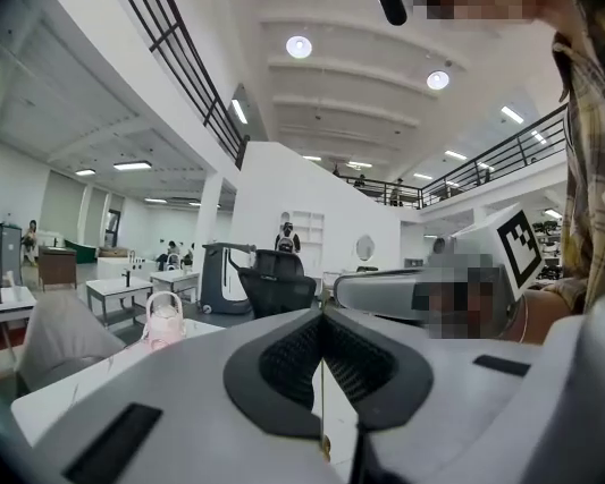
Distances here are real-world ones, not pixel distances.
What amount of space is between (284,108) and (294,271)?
6.50 m

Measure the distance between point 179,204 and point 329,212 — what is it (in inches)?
226.33

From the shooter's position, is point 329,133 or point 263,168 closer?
point 263,168

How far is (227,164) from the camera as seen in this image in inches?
124.52

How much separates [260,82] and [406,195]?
6073 millimetres

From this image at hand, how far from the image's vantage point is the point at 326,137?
639.2cm

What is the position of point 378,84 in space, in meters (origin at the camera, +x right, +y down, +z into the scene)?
(2.242, -4.867, 3.684)

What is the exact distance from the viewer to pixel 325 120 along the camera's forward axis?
548.3 cm

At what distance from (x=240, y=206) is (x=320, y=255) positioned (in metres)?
2.08

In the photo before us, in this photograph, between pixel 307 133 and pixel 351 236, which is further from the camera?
pixel 307 133

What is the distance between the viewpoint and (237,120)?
16.958ft

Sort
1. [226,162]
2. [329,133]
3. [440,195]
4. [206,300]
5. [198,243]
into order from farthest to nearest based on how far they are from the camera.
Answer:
1. [329,133]
2. [440,195]
3. [226,162]
4. [198,243]
5. [206,300]

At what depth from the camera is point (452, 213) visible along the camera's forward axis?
377.7 centimetres

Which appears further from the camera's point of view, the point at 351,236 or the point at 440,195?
the point at 440,195

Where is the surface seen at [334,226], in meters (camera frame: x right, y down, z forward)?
(0.699, -0.349, 3.704)

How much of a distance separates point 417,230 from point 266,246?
5.50 metres

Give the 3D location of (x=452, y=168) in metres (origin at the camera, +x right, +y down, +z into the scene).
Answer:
(6.903, -3.347, 5.734)

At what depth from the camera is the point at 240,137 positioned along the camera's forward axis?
371.5 cm

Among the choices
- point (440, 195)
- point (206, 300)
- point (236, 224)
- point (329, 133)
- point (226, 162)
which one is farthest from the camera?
point (329, 133)

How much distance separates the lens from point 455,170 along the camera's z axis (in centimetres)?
366.7

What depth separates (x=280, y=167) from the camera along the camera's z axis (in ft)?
12.36

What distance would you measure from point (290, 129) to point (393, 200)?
16.360 ft

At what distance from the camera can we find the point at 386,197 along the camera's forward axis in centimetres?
532.3
